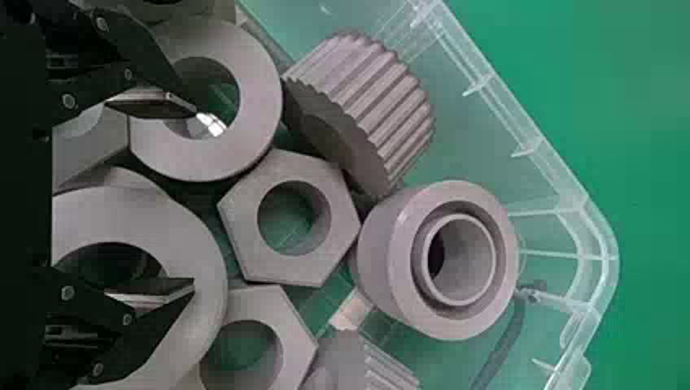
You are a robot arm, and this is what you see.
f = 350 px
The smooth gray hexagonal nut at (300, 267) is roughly 84 mm across.
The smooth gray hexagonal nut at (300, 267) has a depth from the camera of 229 mm.
